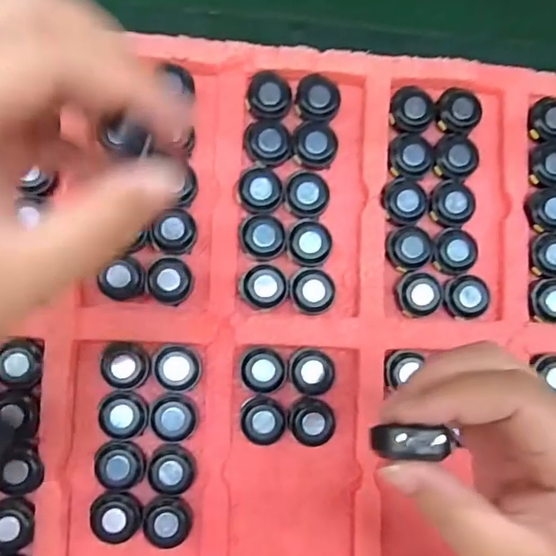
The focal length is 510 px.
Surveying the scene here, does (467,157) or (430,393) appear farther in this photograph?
(467,157)

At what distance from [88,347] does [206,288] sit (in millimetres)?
84

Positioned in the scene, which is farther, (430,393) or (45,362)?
(45,362)

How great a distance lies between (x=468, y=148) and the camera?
1.154 ft

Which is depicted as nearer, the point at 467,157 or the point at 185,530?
the point at 185,530

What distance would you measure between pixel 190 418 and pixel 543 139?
11.85 inches

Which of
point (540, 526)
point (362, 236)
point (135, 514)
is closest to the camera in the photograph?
point (540, 526)

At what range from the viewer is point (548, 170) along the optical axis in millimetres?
353

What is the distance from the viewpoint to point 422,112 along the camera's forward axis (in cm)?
35.1

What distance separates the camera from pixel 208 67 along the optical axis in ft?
1.14

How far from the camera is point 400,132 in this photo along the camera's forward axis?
0.35m

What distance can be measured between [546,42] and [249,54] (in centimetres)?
56.1

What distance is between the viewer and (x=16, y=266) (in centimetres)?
14.2

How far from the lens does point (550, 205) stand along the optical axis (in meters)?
0.35

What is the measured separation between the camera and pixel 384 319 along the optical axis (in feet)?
1.08

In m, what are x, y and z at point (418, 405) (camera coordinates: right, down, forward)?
(0.050, 0.046, 0.179)

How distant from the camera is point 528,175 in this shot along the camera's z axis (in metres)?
0.36

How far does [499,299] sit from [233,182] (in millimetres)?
194

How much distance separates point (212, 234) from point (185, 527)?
0.18m

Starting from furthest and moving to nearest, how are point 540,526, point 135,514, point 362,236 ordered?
point 362,236 > point 135,514 > point 540,526

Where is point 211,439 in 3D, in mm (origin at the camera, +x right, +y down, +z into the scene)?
(-43, 103, 315)

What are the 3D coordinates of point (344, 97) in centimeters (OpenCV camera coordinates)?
(4.5, -12.1, 36.0)

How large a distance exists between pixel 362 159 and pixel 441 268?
0.292 feet
